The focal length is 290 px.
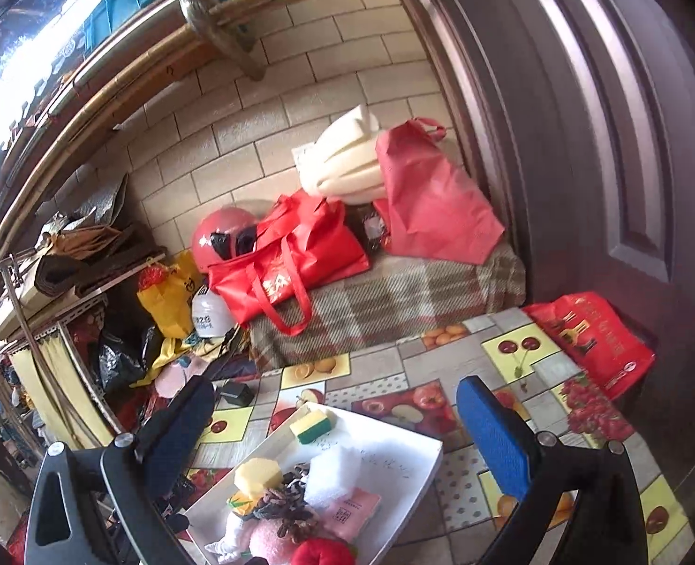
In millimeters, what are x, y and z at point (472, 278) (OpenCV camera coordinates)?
(286, -11, 622)

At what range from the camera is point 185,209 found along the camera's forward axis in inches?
37.75

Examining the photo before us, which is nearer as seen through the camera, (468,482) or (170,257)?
(468,482)

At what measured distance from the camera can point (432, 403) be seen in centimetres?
42.6

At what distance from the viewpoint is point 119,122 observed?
2.538 ft

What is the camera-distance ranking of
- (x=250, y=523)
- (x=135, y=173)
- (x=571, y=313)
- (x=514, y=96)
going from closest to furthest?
(x=250, y=523) → (x=514, y=96) → (x=571, y=313) → (x=135, y=173)

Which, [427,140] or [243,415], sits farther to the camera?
[427,140]

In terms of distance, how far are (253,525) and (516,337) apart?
534mm

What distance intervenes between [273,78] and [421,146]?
604 mm

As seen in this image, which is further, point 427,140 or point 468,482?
point 427,140

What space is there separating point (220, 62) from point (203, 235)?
0.689 meters

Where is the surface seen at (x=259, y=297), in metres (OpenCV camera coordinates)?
(-0.213, 0.035, 0.677)

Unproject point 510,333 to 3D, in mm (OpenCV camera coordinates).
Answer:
(321, 97, 496)

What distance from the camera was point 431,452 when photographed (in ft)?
1.039

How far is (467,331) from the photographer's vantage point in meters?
0.558

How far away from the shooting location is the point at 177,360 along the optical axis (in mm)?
850

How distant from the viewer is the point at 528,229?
0.597m

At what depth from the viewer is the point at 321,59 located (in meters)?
0.784

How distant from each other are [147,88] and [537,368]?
1.331 m

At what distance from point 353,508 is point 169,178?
116.7 cm

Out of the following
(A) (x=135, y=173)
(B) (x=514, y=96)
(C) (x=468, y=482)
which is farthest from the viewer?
(A) (x=135, y=173)

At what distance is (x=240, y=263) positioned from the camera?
2.288 feet

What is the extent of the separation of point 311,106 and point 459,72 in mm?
501
